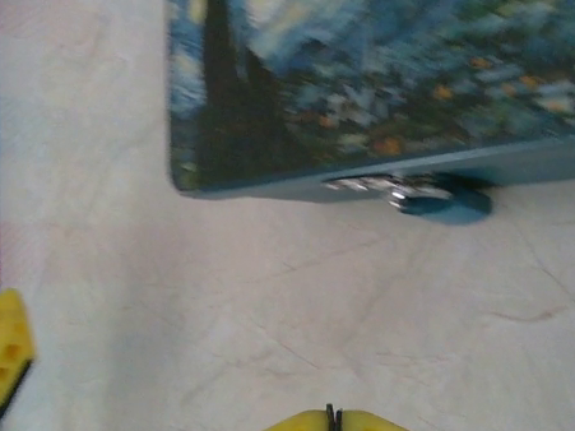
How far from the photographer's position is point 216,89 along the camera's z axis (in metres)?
0.177

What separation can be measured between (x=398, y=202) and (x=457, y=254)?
0.045 m

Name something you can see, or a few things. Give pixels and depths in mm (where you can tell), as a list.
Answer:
- tin (435, 46): 113 mm
- padlock (441, 203): 163 mm
- key (332, 415)

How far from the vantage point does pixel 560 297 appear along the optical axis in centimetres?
15.8

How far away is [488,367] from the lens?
175 mm

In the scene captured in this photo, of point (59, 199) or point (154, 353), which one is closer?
point (154, 353)

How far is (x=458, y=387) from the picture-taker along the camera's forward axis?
7.19 inches

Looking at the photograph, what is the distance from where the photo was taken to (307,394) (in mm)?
242

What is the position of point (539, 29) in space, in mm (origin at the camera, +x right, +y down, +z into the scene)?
(49, -36, 96)

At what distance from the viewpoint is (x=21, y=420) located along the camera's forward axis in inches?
22.69

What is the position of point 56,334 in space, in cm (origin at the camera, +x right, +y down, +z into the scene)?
(-22.4, 11.7, 49.7)

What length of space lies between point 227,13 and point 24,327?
194 millimetres

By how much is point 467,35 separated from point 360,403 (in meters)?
0.165

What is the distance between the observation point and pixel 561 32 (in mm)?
93

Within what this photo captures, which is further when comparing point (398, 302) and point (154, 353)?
point (154, 353)

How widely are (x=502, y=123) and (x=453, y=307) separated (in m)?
0.104

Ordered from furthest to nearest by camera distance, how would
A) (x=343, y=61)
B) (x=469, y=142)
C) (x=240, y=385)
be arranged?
(x=240, y=385)
(x=343, y=61)
(x=469, y=142)

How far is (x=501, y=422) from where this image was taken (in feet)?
0.556
